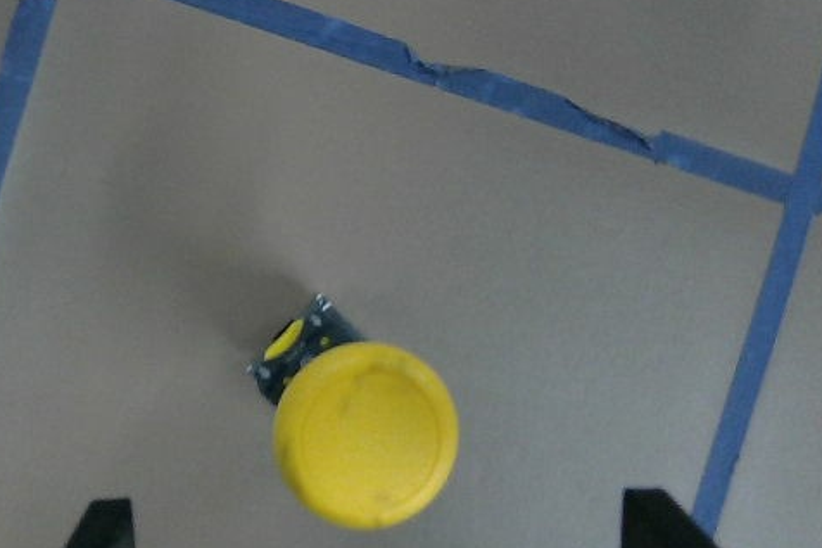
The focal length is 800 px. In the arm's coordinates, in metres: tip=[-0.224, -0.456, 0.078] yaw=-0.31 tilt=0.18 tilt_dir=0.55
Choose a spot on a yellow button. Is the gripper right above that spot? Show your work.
Yellow button: at (365, 420)
Spot straight below the gripper: (367, 504)
Gap right in the picture: about 0.001 m
Gap up in the picture: about 0.017 m
Picture right, in the arm's axes = (cos(yaw), sin(yaw)) = (cos(-0.31), sin(-0.31)) = (0.952, -0.305)
Picture up, in the arm's axes = (-sin(yaw), cos(yaw)) = (0.305, 0.952)
Move = gap right * picture right + gap up * picture up = 0.001 * (0.952, -0.305) + 0.017 * (0.305, 0.952) = (0.006, 0.016) m
Target = tip + move = (-0.224, -0.456) + (0.006, 0.016) = (-0.218, -0.440) m
Length of the move = sqrt(0.006^2 + 0.016^2) = 0.017 m
Lined up (within 0.02 m)? 0.017 < 0.02, so yes
